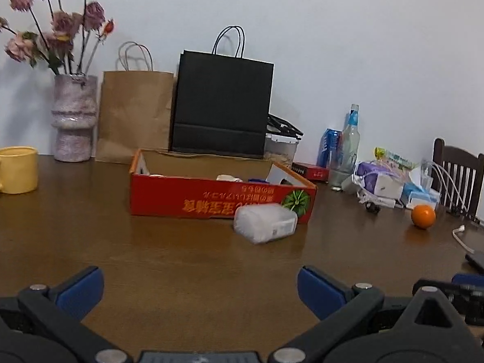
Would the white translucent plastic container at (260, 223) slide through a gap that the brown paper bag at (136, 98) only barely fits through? yes
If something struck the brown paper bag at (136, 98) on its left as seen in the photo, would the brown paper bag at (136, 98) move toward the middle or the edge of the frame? the middle
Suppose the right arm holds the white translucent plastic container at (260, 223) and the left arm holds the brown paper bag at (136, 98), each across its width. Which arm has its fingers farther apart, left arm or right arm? left arm
